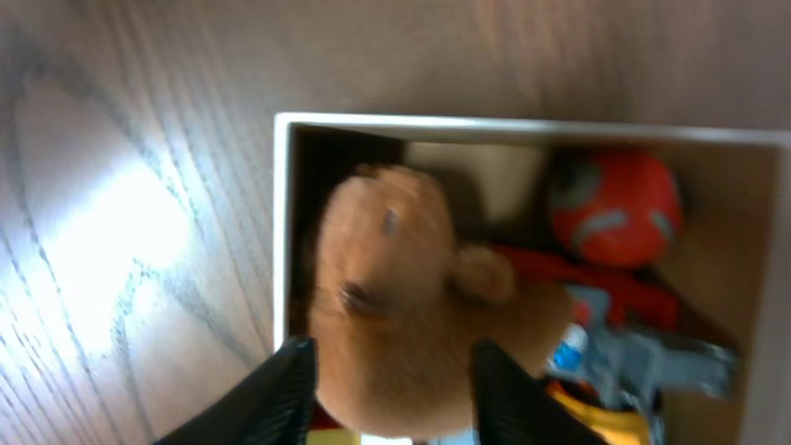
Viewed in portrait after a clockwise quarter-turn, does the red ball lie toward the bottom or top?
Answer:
bottom
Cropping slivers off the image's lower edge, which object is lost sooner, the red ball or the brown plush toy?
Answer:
the brown plush toy
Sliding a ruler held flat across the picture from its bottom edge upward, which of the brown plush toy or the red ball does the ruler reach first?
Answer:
the brown plush toy
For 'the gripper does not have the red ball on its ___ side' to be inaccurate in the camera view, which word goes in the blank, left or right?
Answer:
right
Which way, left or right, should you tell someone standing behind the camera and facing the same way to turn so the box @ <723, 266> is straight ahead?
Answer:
right
